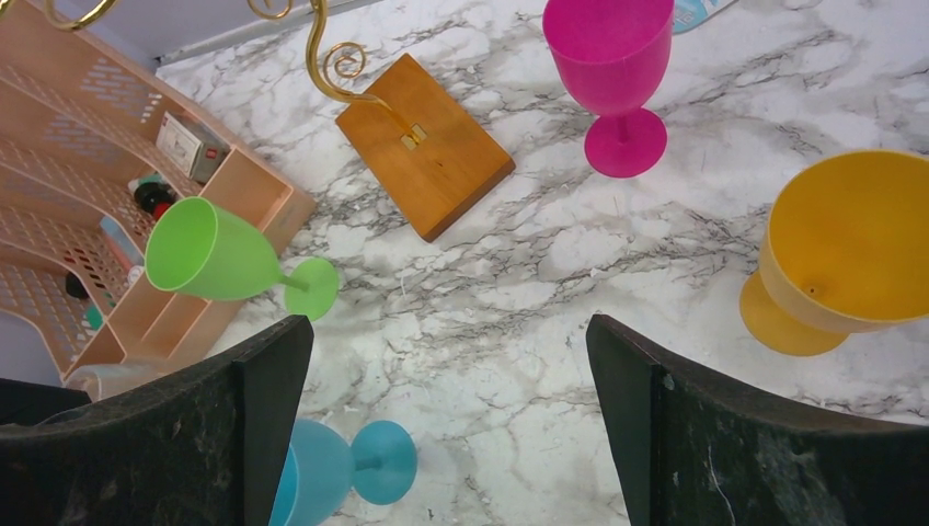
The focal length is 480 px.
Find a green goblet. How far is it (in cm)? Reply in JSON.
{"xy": [210, 258], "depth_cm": 37.7}
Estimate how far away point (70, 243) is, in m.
0.635
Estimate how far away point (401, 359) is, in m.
0.472
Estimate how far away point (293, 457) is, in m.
0.294
